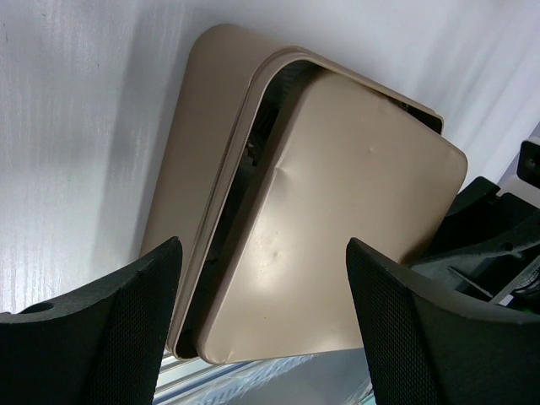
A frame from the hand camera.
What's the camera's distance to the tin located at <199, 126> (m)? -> 0.160m
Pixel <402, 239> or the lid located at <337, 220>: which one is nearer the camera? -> The lid located at <337, 220>
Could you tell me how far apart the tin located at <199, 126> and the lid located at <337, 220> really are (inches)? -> 3.7in
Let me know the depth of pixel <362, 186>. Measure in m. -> 0.192m
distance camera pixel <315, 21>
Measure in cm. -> 19.7cm
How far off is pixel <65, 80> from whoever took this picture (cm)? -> 13.7cm
